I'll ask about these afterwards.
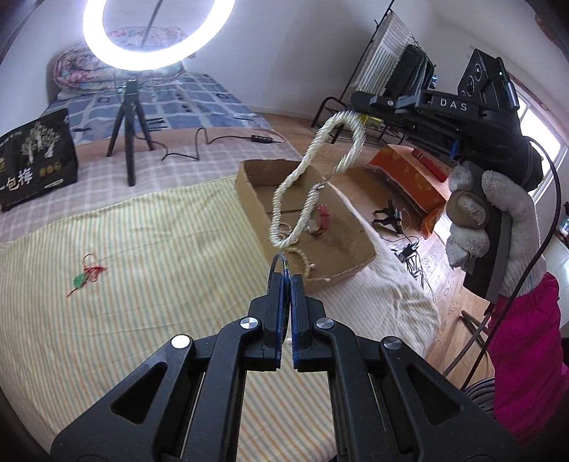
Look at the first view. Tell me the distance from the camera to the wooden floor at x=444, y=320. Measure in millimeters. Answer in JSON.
{"value_mm": 863}
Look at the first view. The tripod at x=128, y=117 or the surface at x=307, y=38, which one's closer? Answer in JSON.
{"value": "tripod at x=128, y=117"}
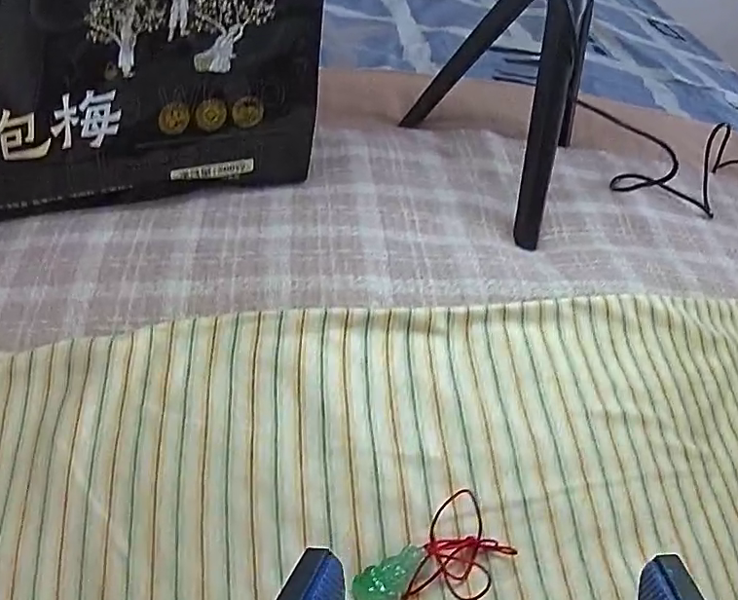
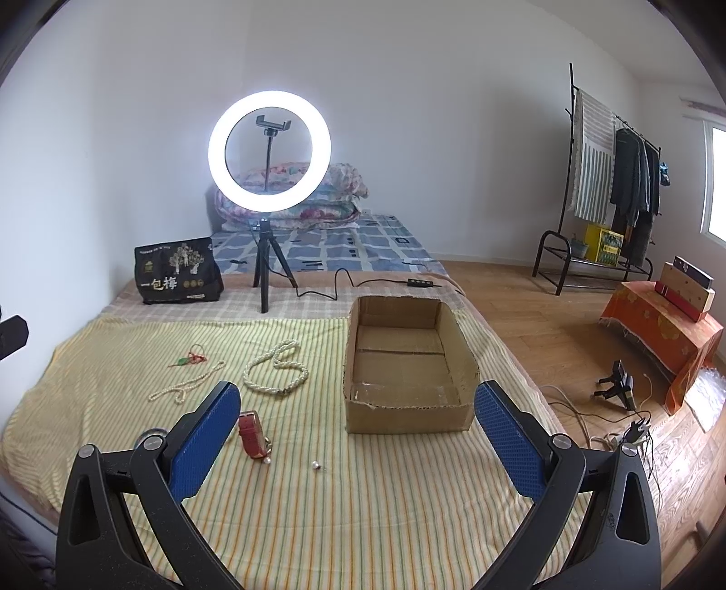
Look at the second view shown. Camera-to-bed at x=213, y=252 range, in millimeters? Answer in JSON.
{"value_mm": 295}
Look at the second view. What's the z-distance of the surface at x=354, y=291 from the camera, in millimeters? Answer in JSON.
{"value_mm": 284}
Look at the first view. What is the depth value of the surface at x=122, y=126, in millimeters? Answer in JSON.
{"value_mm": 474}
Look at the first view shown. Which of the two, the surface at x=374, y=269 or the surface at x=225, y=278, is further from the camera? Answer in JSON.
{"value": "surface at x=374, y=269"}
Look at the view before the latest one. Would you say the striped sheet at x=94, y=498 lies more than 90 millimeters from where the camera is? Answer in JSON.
{"value": true}
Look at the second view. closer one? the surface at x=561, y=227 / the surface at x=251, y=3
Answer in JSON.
{"value": "surface at x=251, y=3"}
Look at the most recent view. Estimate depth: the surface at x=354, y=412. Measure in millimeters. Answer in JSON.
{"value_mm": 301}
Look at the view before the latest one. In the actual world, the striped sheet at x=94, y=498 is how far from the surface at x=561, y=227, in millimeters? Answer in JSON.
{"value_mm": 289}
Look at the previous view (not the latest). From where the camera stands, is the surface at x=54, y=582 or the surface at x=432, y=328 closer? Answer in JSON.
{"value": "surface at x=54, y=582"}
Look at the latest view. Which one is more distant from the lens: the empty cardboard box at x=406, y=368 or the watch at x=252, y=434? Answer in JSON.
{"value": "empty cardboard box"}
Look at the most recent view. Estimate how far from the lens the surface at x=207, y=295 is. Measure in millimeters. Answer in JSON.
{"value_mm": 604}
